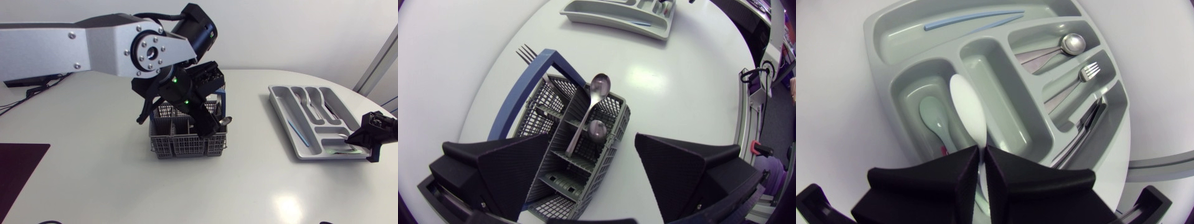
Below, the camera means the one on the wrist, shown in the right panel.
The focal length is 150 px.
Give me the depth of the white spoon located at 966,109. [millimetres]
Around 109 millimetres.
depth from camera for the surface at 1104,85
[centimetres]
Around 21.3 centimetres.
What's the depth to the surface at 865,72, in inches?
Around 4.7 inches.
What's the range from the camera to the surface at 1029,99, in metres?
Around 0.141 metres.
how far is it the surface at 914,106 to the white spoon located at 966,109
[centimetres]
Around 6.2 centimetres.
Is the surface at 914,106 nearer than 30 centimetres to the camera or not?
Yes.
